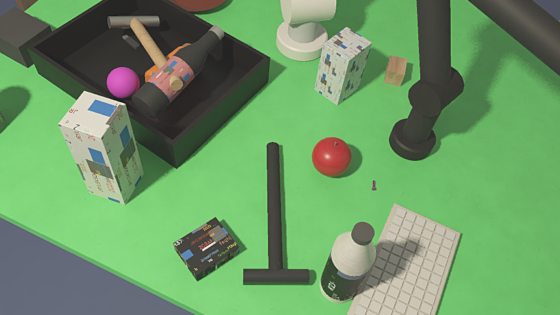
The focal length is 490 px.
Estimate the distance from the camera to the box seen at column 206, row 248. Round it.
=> The camera is 0.83 m from the box seen at column 206, row 248.
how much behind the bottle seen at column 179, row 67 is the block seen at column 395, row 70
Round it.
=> The block seen at column 395, row 70 sits 0.15 m further back.
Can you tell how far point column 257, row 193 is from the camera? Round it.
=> 0.93 m from the camera.
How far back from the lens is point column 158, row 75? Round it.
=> 0.94 m or so.
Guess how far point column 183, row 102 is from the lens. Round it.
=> Point column 183, row 102 sits about 1.04 m away.
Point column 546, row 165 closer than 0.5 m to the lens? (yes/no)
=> No.
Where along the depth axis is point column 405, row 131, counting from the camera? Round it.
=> It's roughly 0.98 m from the lens.
